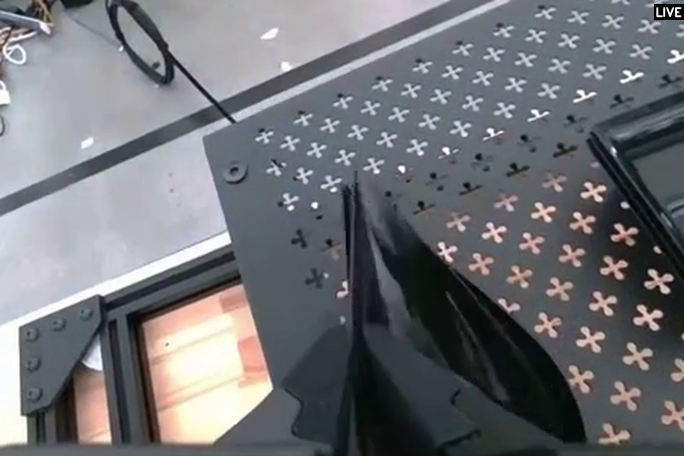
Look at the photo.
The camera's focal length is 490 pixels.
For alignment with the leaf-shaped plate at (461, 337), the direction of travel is right.
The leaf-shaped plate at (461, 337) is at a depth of 0.12 meters.
